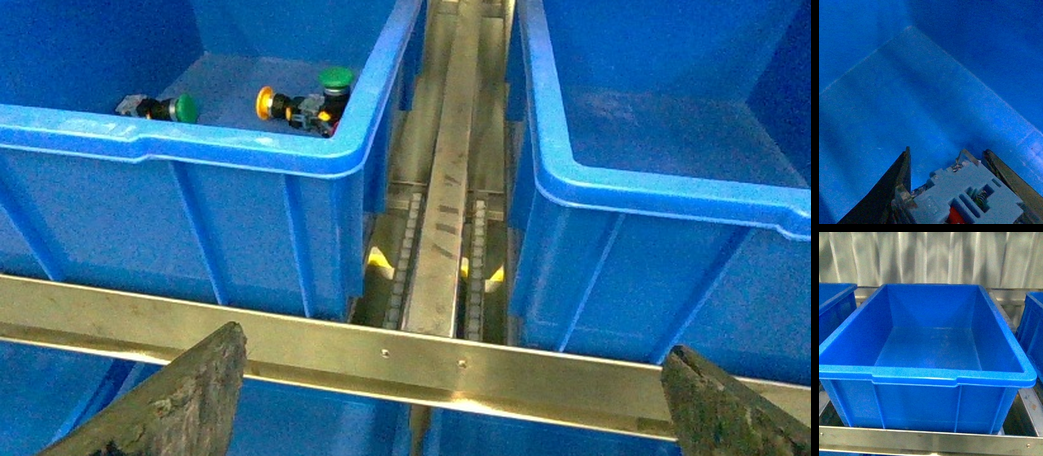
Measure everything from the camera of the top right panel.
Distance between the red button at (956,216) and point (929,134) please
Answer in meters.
I get 0.194 m.
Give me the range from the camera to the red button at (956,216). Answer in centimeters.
Roughly 6.4 cm.
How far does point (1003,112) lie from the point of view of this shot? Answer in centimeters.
Roughly 25.7 cm.
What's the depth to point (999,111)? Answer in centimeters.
Around 25.8 cm.
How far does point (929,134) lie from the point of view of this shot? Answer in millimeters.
257 mm from the camera.
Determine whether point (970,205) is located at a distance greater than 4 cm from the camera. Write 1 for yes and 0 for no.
1
